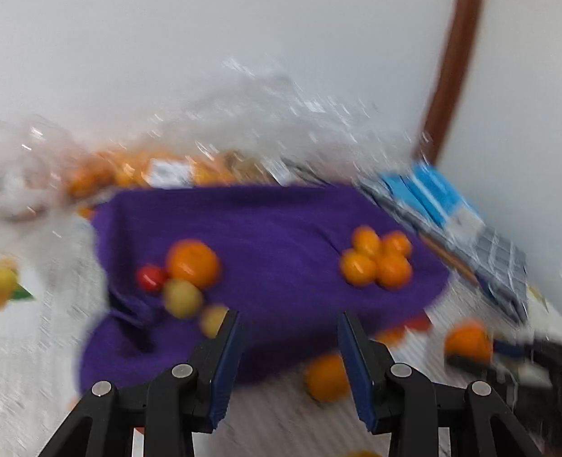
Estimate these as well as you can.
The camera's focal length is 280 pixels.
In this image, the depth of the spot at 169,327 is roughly 18.0 centimetres.
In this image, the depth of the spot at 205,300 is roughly 21.0 centimetres.
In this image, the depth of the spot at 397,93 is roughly 56.8 centimetres.
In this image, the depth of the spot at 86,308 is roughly 17.4 centimetres.
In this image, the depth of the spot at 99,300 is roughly 18.5 centimetres.
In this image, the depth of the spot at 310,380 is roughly 15.9 centimetres.
